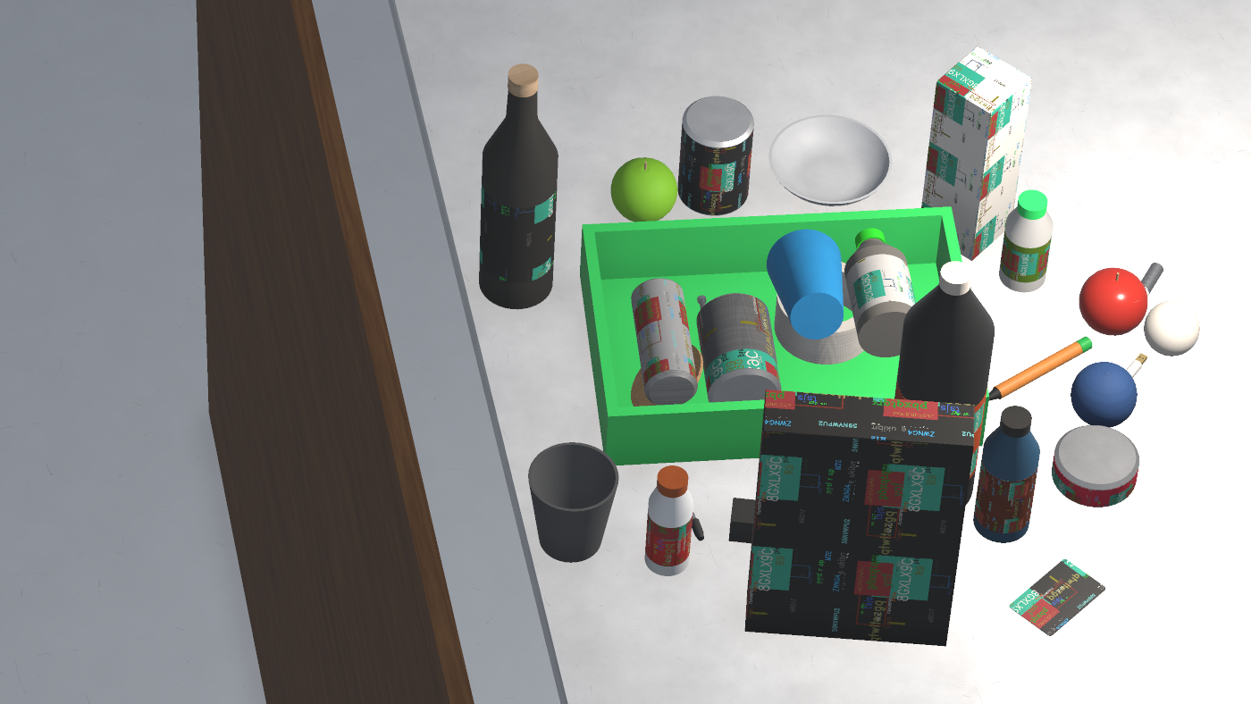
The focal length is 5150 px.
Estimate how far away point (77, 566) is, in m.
6.19
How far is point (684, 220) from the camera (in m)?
5.25
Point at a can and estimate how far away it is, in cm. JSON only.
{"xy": [1095, 465], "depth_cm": 509.9}
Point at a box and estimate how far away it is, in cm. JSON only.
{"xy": [977, 146], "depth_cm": 520.9}
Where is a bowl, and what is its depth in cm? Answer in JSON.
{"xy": [830, 160], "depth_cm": 540.9}
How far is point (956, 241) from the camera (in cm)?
524.0
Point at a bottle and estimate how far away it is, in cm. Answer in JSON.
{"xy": [1026, 243], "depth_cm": 524.5}
